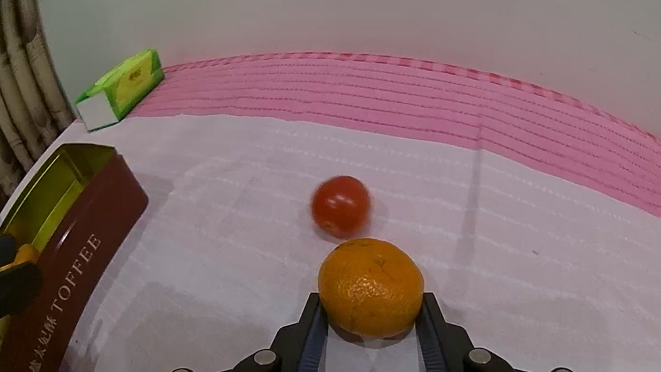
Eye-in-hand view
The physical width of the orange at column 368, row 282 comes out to 41 mm.
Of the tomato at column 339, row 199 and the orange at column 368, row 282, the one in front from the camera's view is the orange.
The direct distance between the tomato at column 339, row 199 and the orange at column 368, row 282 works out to 49 mm.
